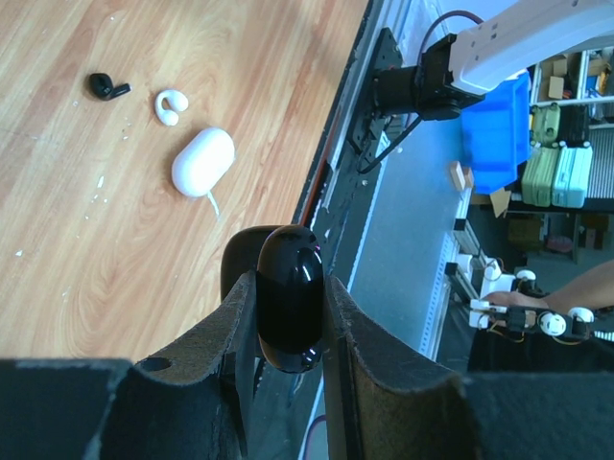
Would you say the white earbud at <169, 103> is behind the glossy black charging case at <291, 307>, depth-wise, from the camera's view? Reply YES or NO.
YES
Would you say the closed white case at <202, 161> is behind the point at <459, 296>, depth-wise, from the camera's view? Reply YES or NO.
NO
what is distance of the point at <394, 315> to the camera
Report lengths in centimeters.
72.7
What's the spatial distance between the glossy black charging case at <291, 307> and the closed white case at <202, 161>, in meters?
0.230
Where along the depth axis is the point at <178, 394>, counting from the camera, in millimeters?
44
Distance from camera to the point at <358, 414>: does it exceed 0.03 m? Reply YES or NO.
YES
